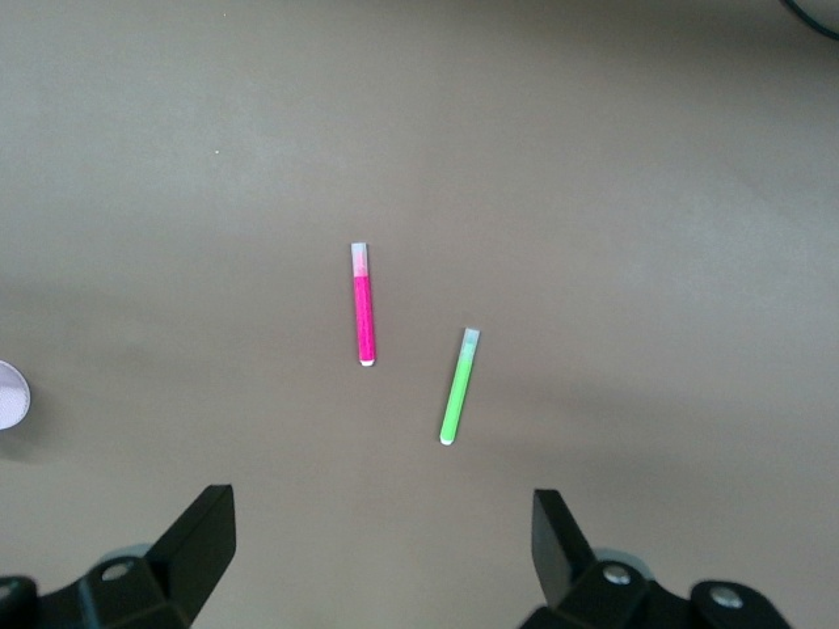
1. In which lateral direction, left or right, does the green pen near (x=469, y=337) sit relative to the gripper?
That's right.
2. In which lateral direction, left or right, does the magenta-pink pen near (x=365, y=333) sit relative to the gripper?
That's left.
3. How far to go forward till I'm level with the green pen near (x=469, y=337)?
About 38.9 cm along the axis.
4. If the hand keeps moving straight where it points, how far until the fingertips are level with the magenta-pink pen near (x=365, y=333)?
Roughly 38.5 cm ahead of the tips.
